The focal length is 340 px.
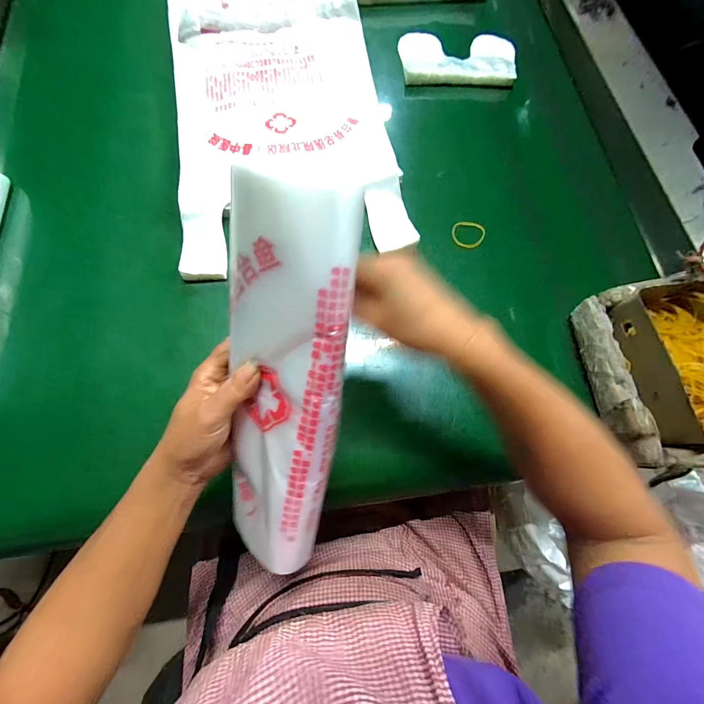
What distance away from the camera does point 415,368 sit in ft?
1.348

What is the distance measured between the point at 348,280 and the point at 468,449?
267mm

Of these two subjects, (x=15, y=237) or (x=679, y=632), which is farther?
(x=15, y=237)

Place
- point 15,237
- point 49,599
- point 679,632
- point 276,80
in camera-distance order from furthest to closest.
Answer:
point 276,80
point 15,237
point 49,599
point 679,632

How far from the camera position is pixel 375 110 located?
1.681ft

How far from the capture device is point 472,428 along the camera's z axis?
386 millimetres

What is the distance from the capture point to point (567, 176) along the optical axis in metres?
0.529

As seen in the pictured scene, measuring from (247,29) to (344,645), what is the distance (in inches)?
32.30

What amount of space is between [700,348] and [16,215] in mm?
871

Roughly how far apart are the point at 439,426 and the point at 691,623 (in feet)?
0.760

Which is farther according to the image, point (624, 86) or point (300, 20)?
point (300, 20)

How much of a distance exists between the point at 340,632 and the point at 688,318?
0.494m

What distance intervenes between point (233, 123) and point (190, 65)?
0.142 metres

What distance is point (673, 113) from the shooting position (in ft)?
1.473

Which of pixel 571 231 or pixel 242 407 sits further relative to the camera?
pixel 571 231

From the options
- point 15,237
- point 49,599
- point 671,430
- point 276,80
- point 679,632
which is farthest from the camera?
point 276,80

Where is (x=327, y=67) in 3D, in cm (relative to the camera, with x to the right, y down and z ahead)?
(-3.8, -44.4, 53.0)

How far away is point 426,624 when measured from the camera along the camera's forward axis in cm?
24.9

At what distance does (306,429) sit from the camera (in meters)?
0.242

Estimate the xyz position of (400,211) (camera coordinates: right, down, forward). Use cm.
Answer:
(6.7, -19.6, 47.3)

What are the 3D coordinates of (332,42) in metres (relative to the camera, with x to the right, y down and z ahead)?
(-0.031, -0.495, 0.544)

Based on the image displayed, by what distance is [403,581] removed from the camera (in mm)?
374

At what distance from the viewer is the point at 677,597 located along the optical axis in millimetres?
202
